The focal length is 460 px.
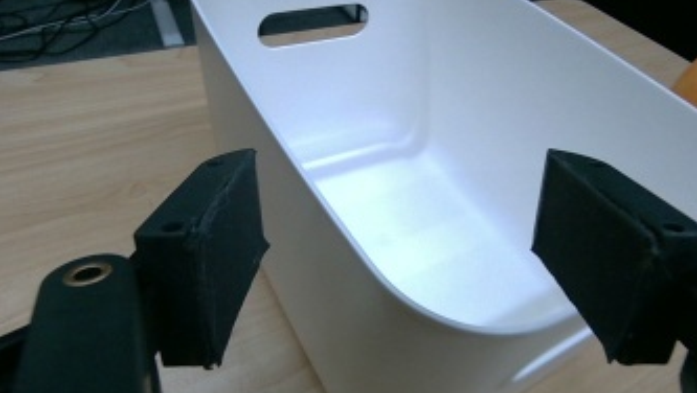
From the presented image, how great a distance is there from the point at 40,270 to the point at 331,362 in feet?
0.648

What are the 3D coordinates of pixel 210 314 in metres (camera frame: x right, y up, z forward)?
(-0.023, -0.020, 0.079)

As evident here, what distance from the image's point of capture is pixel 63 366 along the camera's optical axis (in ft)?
0.182

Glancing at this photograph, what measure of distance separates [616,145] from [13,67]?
1.774m

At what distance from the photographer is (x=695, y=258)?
0.070 m

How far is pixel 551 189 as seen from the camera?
10.1 centimetres

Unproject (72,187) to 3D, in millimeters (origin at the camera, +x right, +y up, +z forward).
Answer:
(-193, 7, 327)

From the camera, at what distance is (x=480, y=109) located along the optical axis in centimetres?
32.5

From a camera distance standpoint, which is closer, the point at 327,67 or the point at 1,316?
the point at 1,316

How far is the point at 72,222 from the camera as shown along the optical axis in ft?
1.005

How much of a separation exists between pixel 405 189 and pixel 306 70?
0.117m

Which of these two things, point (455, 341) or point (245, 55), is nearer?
point (455, 341)

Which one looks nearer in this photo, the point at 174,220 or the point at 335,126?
the point at 174,220

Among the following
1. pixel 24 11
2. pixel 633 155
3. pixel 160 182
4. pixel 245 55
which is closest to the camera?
pixel 633 155

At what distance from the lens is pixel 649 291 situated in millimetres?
73

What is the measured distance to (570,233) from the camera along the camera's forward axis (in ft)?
0.308

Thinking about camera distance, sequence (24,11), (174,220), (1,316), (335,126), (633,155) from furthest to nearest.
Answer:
(24,11), (335,126), (1,316), (633,155), (174,220)

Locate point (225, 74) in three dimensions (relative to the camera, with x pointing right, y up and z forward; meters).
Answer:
(-0.054, 0.054, 0.202)

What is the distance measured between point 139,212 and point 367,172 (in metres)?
0.167

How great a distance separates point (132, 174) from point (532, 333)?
1.029 ft

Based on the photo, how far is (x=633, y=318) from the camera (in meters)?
0.075

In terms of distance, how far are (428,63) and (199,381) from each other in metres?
0.273

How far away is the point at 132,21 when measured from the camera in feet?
5.819
